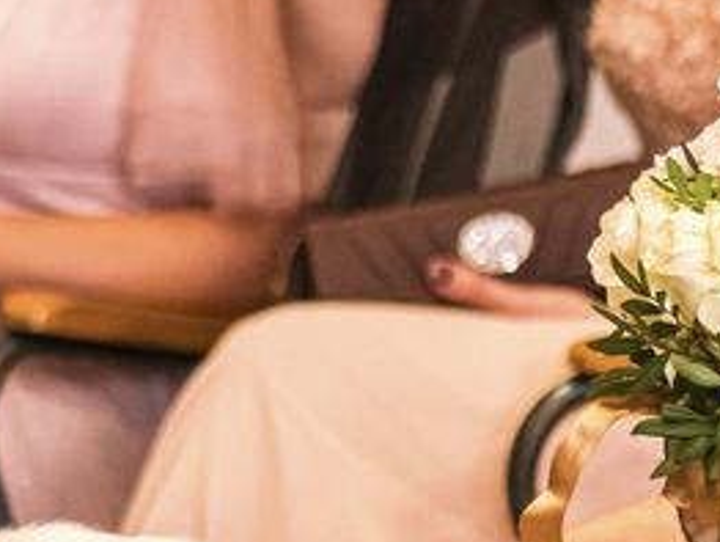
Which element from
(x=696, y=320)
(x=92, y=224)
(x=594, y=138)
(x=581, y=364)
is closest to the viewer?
(x=696, y=320)

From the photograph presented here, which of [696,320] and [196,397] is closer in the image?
[696,320]

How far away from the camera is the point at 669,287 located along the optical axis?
1479 mm

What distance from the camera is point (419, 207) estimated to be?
2.73 meters

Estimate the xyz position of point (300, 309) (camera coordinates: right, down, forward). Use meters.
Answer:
(-0.05, 0.04, 2.63)

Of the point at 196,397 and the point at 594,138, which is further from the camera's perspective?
the point at 594,138

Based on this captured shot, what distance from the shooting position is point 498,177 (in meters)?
3.04

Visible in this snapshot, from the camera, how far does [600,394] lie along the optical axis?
1.62 metres

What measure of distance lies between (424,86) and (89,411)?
0.50 metres

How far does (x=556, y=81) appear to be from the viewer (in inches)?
119

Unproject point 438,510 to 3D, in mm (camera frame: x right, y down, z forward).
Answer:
(69, 209, 2496)

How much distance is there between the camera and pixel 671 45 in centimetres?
287

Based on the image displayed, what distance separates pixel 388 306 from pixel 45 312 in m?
0.37

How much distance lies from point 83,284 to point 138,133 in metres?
0.20

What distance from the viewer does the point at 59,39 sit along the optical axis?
124 inches

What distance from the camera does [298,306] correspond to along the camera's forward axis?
266 cm

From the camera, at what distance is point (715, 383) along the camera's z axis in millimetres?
1470

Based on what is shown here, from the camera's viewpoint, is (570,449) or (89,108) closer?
(570,449)

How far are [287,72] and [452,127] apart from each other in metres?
0.23

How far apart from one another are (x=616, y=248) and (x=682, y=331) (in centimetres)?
7

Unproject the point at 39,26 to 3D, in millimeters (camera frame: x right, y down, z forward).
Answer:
(-352, -268, 3155)

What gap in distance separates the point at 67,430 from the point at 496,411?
0.65 metres

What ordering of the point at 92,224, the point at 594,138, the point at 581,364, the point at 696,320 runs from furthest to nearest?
the point at 594,138
the point at 92,224
the point at 581,364
the point at 696,320
